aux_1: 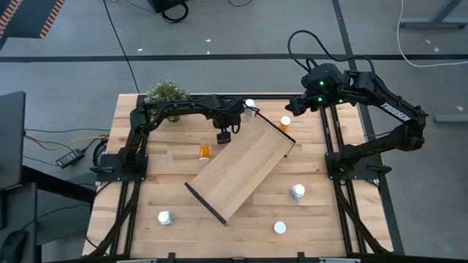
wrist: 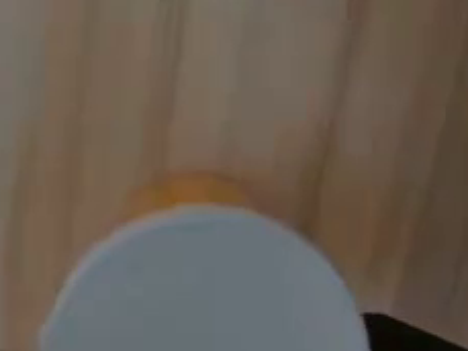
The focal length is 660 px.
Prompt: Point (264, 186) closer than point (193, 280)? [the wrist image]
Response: No.

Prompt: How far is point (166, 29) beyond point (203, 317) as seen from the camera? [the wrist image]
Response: 0.059 metres.

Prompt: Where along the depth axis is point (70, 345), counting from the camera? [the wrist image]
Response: 0.085 metres.

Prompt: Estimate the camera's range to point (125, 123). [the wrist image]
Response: 0.148 metres.

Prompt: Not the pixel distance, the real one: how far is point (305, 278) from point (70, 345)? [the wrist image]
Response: 0.032 metres.

